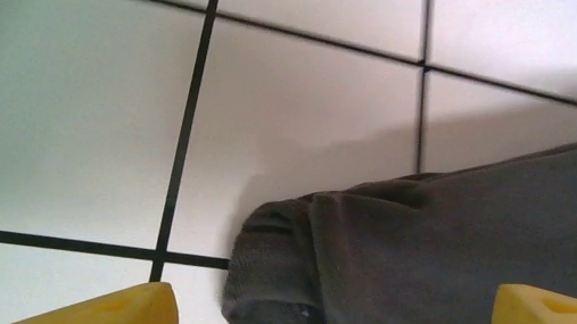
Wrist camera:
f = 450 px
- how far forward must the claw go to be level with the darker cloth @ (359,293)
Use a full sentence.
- The axial distance from the jaws to the darker cloth @ (359,293) is 5.6 centimetres.
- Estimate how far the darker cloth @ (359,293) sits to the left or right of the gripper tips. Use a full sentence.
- Lining my fingers up with the darker cloth @ (359,293) takes a sideways move of 1.0 centimetres to the right.
